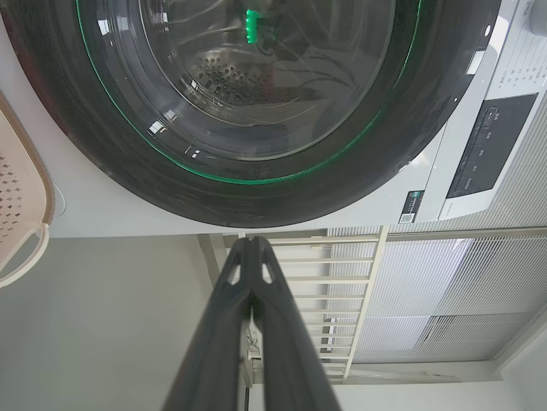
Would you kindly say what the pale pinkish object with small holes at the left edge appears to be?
It appears to be a plastic basket with a handle.
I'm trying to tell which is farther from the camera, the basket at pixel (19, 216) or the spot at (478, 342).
That would be the spot at (478, 342).
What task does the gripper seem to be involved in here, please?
Probably doing laundry
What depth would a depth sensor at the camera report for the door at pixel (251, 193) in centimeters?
About 42.8 centimeters from the camera.
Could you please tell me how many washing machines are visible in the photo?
Just one
